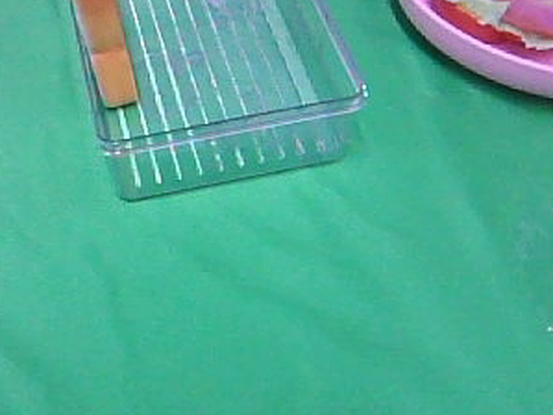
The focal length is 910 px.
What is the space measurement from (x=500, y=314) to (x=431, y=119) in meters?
0.121

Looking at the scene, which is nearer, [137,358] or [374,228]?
[137,358]

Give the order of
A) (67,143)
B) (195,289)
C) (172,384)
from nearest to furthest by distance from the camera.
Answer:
1. (172,384)
2. (195,289)
3. (67,143)

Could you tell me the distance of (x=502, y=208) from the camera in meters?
0.463

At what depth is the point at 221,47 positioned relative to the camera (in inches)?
20.78

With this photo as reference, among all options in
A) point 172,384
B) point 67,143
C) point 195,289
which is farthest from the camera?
point 67,143

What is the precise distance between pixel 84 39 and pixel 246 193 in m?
0.117

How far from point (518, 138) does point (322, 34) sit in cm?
11.6

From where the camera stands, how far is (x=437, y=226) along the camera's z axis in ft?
1.491

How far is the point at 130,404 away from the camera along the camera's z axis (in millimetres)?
388

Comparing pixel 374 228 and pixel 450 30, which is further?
pixel 450 30

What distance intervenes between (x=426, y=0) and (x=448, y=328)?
214 millimetres

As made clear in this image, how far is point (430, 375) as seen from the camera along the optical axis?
0.405 m

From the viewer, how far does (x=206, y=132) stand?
432 millimetres

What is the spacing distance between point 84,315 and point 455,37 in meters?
0.248

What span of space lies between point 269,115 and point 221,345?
11.0 cm

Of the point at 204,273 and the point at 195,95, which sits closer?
the point at 204,273

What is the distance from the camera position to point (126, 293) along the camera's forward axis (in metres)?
0.422

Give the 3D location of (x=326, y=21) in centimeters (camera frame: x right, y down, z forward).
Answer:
(2.6, -9.6, 47.3)

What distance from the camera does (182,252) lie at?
17.22 inches

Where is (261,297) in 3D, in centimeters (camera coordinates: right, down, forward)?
(-0.7, 4.1, 42.4)

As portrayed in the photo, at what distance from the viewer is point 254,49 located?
527 mm

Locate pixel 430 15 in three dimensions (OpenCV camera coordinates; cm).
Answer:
(8.4, -10.5, 50.9)
